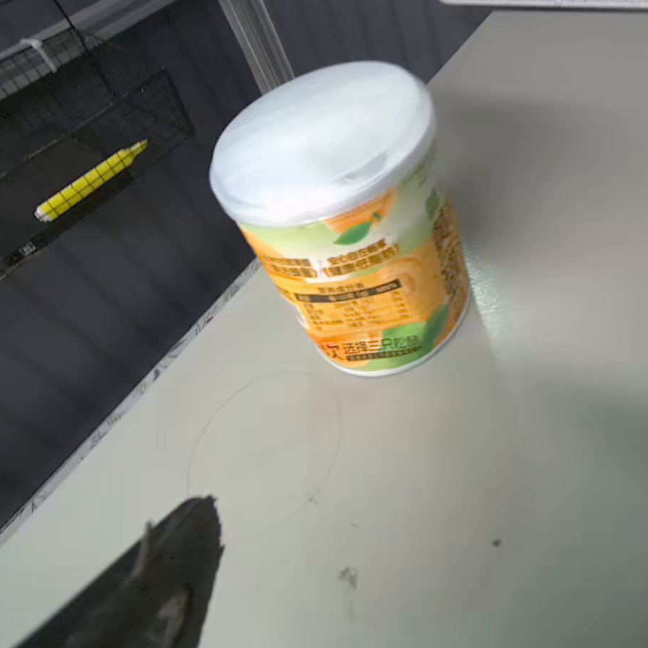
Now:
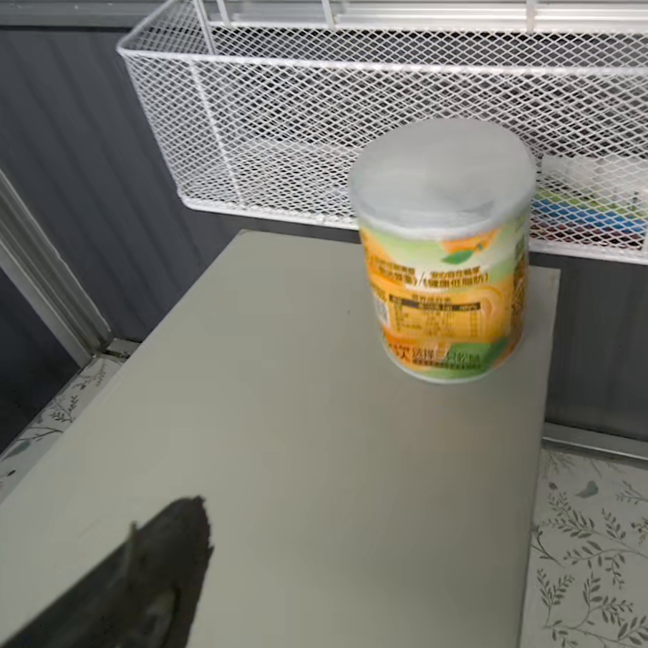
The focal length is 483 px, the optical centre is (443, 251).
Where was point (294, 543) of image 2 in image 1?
[575, 165]
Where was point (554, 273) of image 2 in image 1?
out of view
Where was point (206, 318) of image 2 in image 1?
[481, 63]
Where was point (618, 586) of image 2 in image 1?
out of view
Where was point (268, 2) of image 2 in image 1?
out of view
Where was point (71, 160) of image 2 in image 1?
[325, 3]
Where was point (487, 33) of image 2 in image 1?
out of view
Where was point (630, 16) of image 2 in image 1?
out of view
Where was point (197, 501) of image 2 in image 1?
on the gripper
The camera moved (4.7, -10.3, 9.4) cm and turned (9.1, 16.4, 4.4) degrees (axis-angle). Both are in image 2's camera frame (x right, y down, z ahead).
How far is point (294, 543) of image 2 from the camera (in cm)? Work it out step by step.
Match in image 1: (575, 165)
Lens distortion: small, but non-square pixels can throw off triangulation
Depth ≈ 17.6 cm
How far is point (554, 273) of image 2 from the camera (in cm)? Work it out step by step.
Match in image 1: out of view, so can't triangulate
Depth ≈ 26.8 cm
